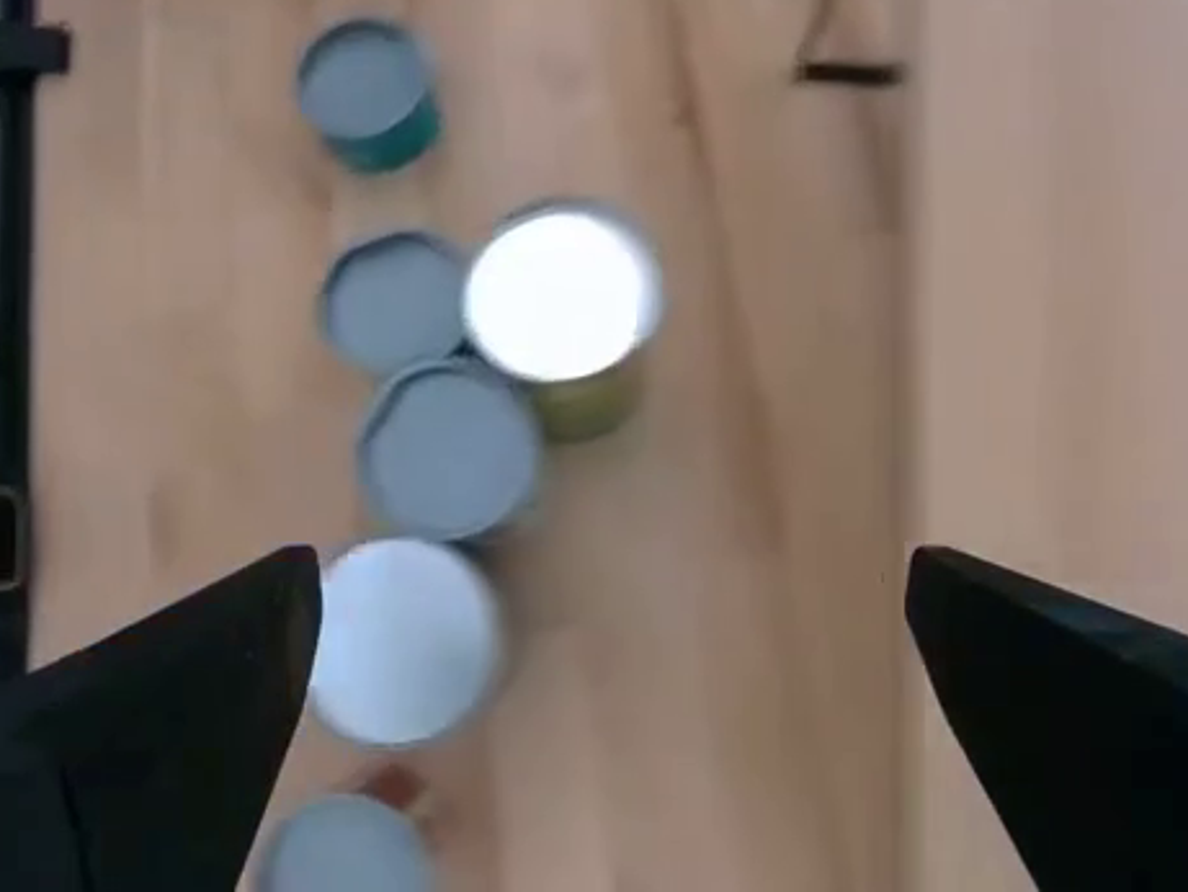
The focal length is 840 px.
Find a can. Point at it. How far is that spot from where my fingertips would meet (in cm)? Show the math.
Where the fingertips would meet: at (628, 575), depth ≈ 10.9 cm
Can: at (563, 290), depth ≈ 28.7 cm
Ahead = object depth − fingertip depth = 28.7 − 10.9 = 17.8 cm
Right of the fingertips ≈ -0.5 cm
Down from the fingertips ≈ -6.7 cm
Straight-line distance = √(ahead² + right² + down²) = √(17.8² + (-0.5)² + (-6.7)²) = 19.0 cm
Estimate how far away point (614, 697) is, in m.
0.347
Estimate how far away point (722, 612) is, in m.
0.351
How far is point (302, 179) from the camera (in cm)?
40.9
